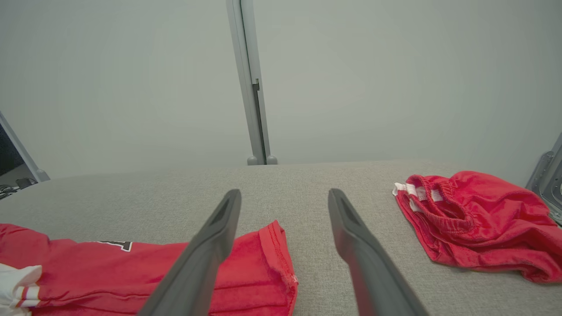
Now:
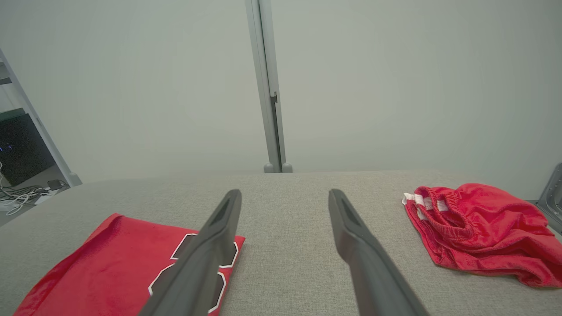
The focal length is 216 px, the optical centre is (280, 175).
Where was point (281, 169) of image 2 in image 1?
[265, 162]
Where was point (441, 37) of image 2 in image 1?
[430, 21]
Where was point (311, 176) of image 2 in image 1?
[296, 167]
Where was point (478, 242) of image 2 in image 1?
[480, 234]
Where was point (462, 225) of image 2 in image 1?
[462, 216]
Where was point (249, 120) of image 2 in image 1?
[230, 110]
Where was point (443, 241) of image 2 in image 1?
[440, 234]
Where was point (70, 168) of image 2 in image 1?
[37, 166]
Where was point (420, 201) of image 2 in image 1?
[413, 191]
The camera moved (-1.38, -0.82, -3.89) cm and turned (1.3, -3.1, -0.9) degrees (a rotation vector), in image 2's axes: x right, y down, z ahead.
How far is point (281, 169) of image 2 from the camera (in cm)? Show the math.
Same point in image 1: (265, 162)
Lens distortion: small
Corrected for the turn = (265, 162) rotated by (-1.3, 3.1, 0.9) degrees = (277, 167)
Disparity in x = 277 − 281 = -4 px, too small to triangulate
Estimated depth ≈ 88.0 cm
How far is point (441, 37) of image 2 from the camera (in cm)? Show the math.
Same point in image 1: (430, 21)
Lens distortion: too large to triangulate
Estimated depth ≈ 57.5 cm
